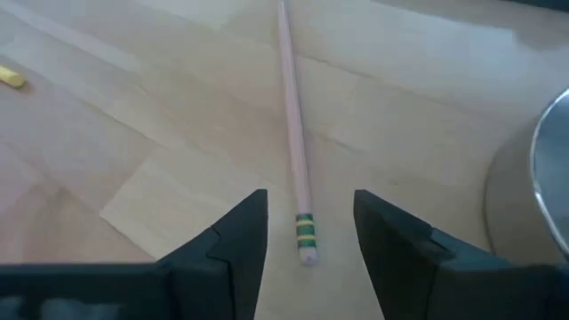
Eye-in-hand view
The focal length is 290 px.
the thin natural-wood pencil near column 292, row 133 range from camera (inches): 6.2
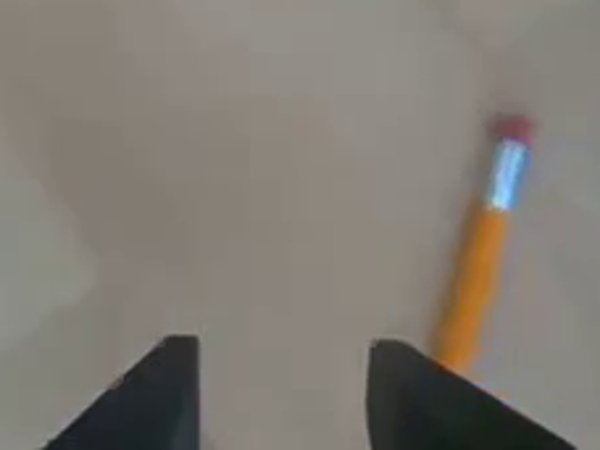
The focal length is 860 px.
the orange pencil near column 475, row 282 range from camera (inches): 7.7
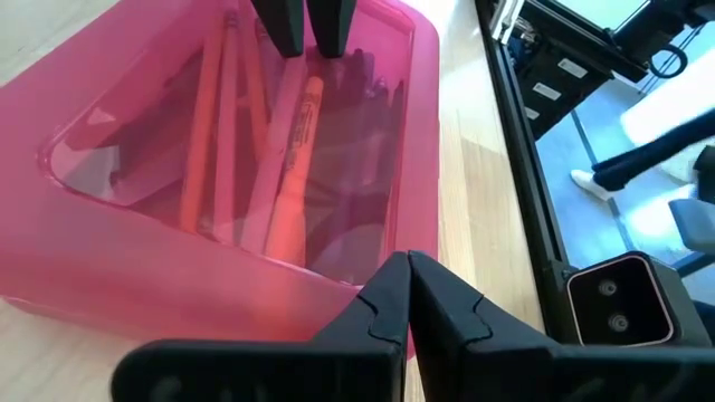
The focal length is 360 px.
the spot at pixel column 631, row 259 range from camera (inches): 7.2
